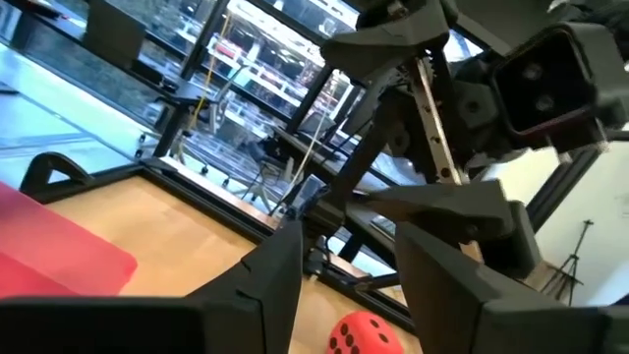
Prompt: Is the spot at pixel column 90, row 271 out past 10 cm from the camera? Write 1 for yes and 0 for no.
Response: 1

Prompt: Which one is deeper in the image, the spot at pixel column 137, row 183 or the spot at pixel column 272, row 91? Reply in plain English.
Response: It would be the spot at pixel column 272, row 91.

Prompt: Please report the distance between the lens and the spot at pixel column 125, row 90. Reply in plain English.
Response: Around 276.0 cm.

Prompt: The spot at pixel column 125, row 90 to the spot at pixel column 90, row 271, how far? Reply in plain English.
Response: 295.0 cm

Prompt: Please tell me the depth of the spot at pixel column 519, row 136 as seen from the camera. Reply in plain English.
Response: Looks like 18.4 cm.

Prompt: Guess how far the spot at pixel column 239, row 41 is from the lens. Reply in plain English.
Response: Around 262.2 cm.

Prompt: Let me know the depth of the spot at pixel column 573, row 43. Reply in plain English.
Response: Approximately 15.7 cm.

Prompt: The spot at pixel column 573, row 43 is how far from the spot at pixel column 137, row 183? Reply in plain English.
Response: 64.9 cm or so.

